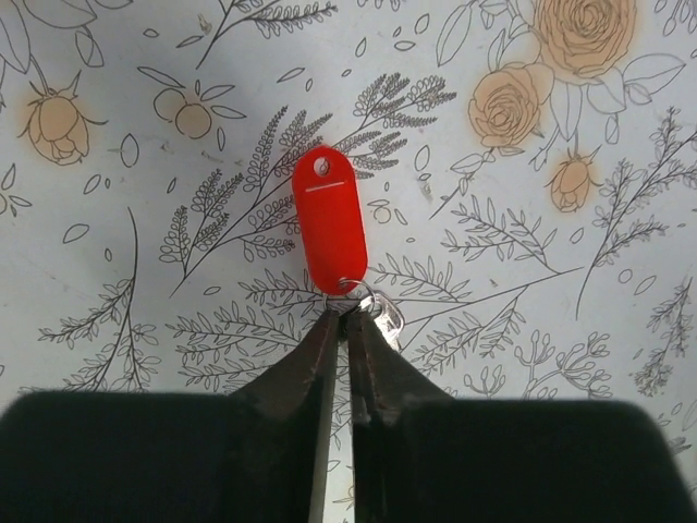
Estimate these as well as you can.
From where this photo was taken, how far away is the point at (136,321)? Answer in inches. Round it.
6 inches.

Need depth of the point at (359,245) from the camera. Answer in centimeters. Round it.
Somewhere near 14 centimeters.

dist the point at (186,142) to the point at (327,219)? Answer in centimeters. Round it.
It's about 5 centimeters.

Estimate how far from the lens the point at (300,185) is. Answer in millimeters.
Maybe 133 millimeters.

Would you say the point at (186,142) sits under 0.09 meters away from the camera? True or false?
False

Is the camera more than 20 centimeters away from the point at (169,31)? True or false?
False

